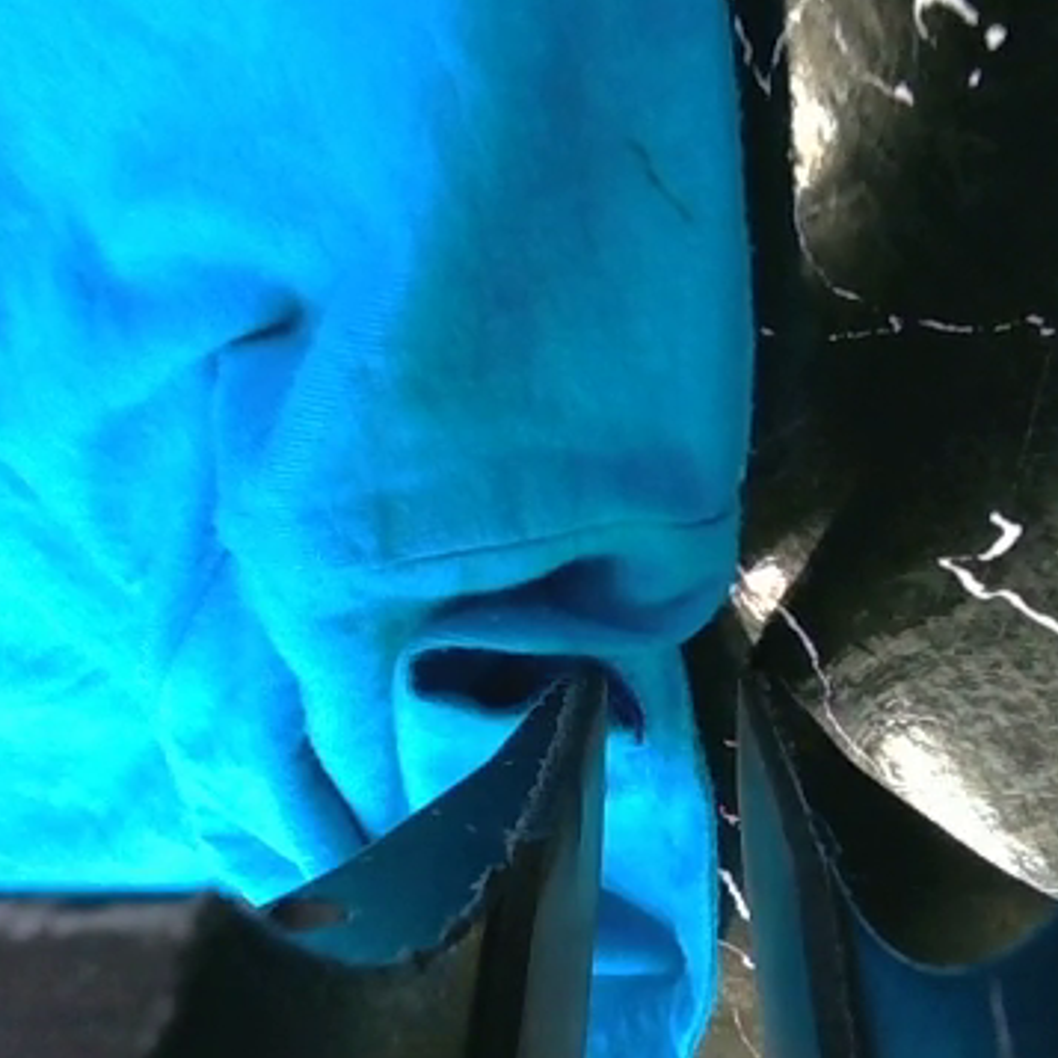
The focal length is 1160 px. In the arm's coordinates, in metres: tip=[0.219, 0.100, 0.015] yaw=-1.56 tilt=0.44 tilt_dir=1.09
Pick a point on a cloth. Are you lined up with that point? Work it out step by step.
Cloth: pixel (238, 253)
Going straight down, the gripper lands at: (667, 700)
Offset right in the image ≈ -0.049 m
Offset up in the image ≈ 0.055 m
Image right, in the arm's axes = (cos(yaw), sin(yaw)) = (cos(-1.56), sin(-1.56)) = (0.011, -1.000)
Image up, in the arm's axes = (-sin(yaw), cos(yaw)) = (1.000, 0.011)
Move = offset right × image right + offset up × image up = -0.049 × (0.011, -1.000) + 0.055 × (1.000, 0.011) = (0.054, 0.050) m
Target = tip + move = (0.219, 0.100) + (0.054, 0.050) = (0.273, 0.150) m
Length of the move = √(0.054² + 0.050²) = 0.074 m
Lined up (within 0.02 m)? 0.074 ≥ 0.02, so no
